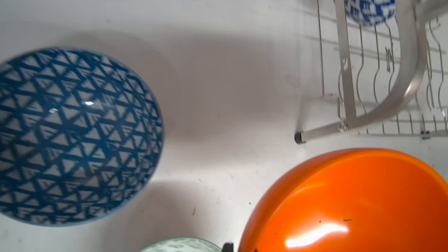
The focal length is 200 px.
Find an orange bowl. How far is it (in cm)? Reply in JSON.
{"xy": [356, 232], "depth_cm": 11.7}
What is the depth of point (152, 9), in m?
0.224
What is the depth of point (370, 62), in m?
0.362
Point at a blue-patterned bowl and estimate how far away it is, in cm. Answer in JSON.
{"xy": [60, 132], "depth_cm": 17.2}
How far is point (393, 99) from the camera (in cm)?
16.0
